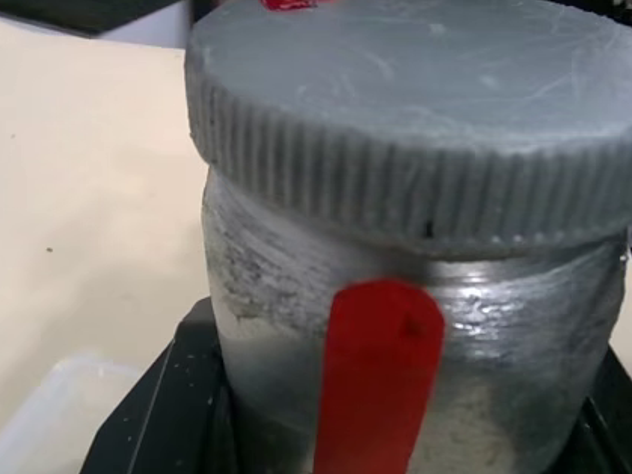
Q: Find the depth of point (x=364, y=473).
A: It's roughly 6.0 cm from the lens.
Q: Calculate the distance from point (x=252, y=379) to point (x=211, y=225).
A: 1.7 cm or so.
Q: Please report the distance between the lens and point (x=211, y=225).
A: Approximately 6.2 cm.
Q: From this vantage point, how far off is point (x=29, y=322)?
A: The depth is 30.6 cm.
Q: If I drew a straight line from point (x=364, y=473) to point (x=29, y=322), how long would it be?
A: approx 29.0 cm
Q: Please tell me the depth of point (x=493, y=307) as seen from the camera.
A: It's about 5.3 cm away.
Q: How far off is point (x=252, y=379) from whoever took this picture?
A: About 6.2 cm from the camera.
